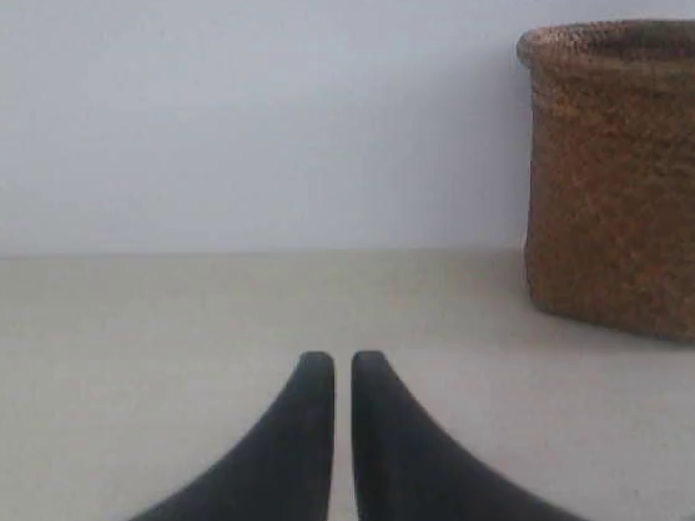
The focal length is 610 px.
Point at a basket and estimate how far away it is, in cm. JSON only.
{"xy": [638, 182], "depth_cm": 46.5}
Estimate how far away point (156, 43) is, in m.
0.60
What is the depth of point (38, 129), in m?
0.64
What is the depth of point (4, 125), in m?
0.63
